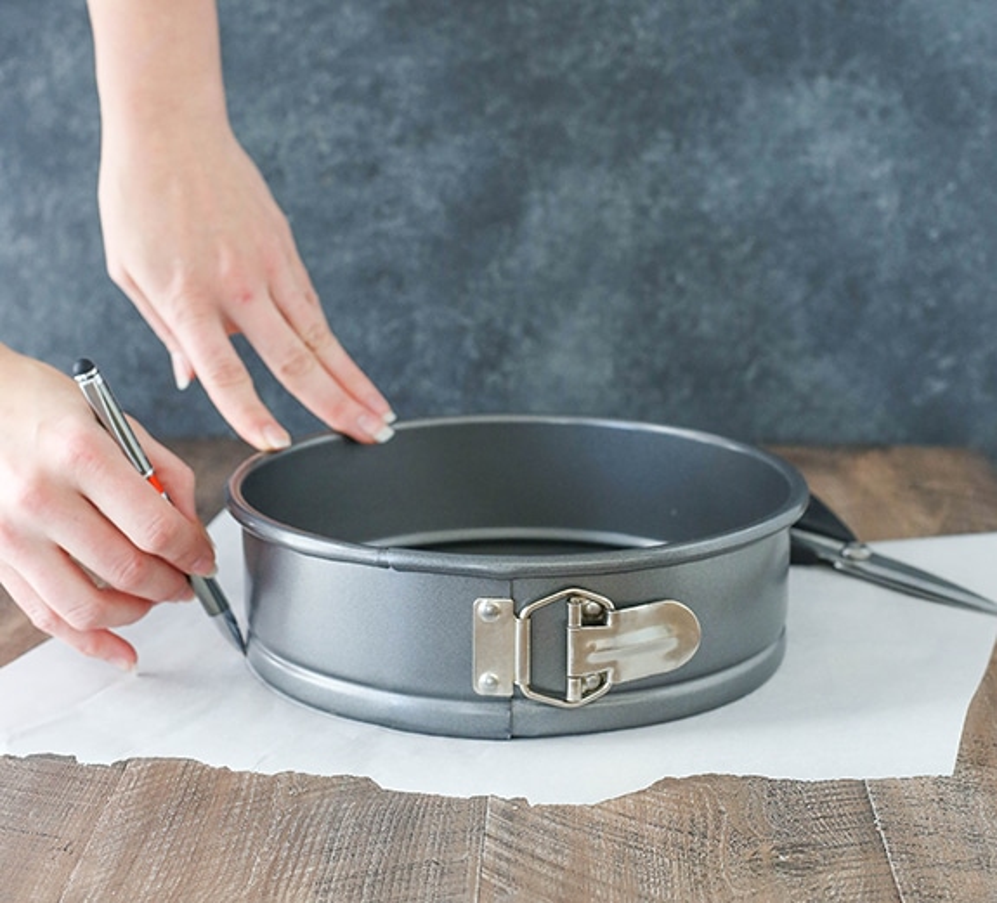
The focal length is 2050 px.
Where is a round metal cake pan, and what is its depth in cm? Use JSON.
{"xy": [515, 572], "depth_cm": 77.8}
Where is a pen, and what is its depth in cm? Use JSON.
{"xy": [146, 468], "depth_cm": 85.0}
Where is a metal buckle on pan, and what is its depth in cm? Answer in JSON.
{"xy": [586, 645], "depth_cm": 79.3}
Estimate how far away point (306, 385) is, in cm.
96.9
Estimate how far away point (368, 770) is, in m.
0.800
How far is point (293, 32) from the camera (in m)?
1.253
